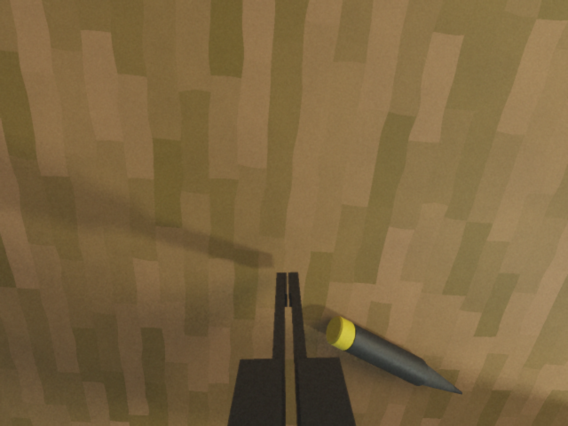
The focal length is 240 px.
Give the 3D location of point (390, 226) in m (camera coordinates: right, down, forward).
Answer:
(0.064, 0.008, 0.147)

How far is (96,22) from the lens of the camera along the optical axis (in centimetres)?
11.6

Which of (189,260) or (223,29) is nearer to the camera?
(223,29)

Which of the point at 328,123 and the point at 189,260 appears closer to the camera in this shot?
the point at 328,123

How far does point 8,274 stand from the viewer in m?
0.155

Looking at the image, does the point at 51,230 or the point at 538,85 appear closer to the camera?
the point at 538,85

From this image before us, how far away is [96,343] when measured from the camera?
0.560ft

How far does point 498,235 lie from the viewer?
150mm

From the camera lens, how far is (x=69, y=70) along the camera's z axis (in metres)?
0.122

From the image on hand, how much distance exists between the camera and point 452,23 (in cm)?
11.7

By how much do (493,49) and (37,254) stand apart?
10.96 inches

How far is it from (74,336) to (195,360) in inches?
3.33

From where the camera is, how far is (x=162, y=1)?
114 millimetres

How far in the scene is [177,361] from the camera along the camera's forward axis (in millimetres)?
176

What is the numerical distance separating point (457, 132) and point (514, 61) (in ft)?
0.131

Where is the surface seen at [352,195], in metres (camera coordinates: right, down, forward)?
(0.040, -0.010, 0.142)

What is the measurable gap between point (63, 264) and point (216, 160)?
119 mm
